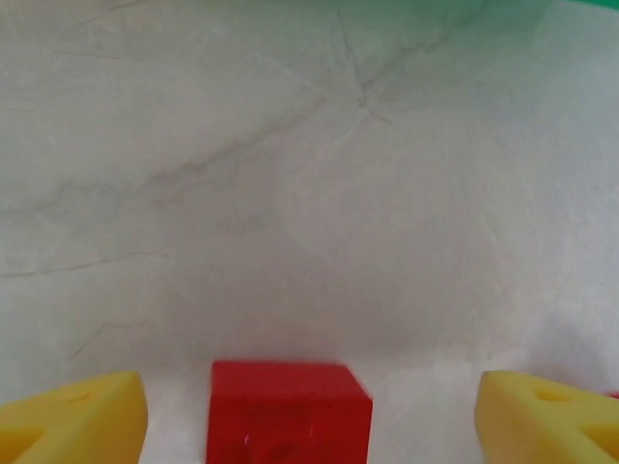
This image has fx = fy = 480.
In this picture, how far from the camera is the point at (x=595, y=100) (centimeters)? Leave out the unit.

12.7

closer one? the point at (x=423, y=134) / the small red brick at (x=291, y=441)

small red brick at (x=291, y=441)

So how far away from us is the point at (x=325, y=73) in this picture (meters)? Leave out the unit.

0.113

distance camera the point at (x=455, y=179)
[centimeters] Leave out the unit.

12.1

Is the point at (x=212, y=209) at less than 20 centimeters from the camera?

yep

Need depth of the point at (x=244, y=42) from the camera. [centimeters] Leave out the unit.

10.9

